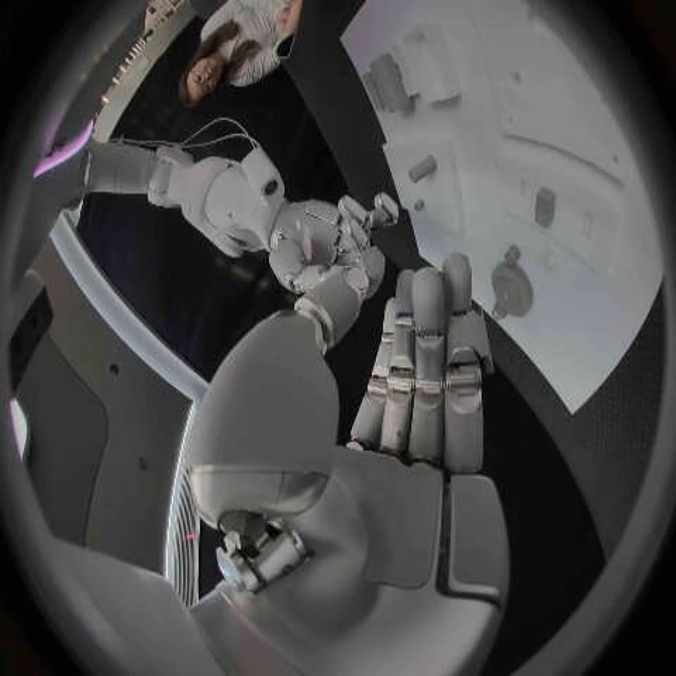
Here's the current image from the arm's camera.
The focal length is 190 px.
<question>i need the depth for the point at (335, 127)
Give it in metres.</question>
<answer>0.358 metres</answer>
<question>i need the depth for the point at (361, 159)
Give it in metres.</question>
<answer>0.370 metres</answer>
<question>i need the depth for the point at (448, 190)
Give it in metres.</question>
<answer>0.181 metres</answer>
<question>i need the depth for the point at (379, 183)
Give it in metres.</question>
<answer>0.371 metres</answer>
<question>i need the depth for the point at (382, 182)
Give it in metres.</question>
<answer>0.355 metres</answer>
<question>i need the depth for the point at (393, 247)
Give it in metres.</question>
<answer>0.537 metres</answer>
